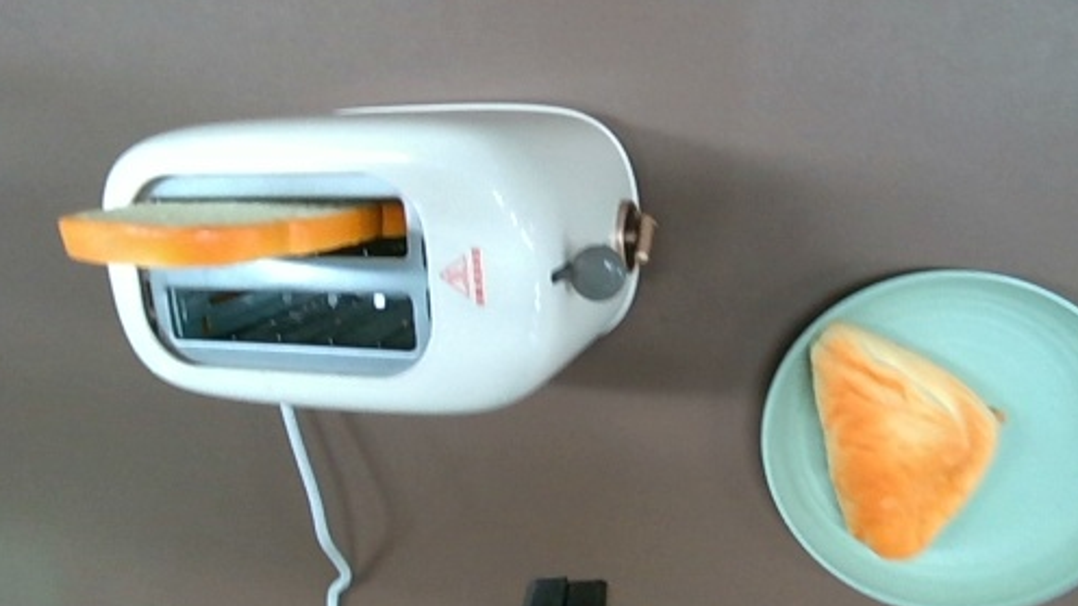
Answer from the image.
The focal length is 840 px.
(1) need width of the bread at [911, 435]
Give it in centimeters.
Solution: 10.6 centimeters
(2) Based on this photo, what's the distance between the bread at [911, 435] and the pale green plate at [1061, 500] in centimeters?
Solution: 10.4 centimeters
